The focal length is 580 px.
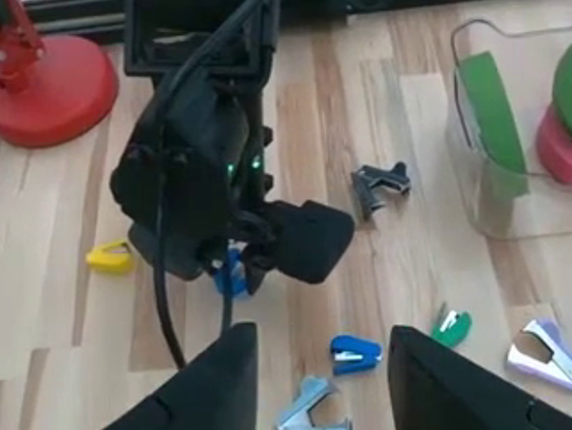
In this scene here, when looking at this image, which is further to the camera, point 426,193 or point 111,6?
point 111,6

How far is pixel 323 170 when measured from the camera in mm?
565

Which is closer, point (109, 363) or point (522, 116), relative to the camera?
point (109, 363)

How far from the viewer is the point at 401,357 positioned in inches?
3.67

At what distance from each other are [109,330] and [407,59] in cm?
41.5

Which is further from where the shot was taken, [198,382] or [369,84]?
[369,84]

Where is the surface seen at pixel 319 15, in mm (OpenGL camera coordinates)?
(38, 227, -677)

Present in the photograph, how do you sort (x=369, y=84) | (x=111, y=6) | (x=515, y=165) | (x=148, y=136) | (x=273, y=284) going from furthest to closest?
(x=111, y=6) → (x=369, y=84) → (x=273, y=284) → (x=515, y=165) → (x=148, y=136)

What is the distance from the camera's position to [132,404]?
45.2cm

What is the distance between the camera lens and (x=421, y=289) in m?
0.486

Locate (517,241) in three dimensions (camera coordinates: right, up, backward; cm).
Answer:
(19.9, -2.3, -50.4)

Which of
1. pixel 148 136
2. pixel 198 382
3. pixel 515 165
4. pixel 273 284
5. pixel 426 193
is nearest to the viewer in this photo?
pixel 198 382

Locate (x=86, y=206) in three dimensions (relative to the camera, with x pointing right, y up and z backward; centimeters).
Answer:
(-19.6, 0.9, -56.5)

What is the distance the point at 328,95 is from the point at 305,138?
61mm

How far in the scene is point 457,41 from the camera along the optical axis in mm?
644

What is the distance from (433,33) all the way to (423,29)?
0.013 meters

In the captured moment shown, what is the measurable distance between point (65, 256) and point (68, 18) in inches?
12.93

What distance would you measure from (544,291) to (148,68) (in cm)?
35.6

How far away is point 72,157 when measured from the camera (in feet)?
1.972

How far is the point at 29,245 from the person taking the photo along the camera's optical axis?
0.545 meters

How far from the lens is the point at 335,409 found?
43.6 cm

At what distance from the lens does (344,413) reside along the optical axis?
1.427ft

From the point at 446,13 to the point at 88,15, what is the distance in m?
0.422
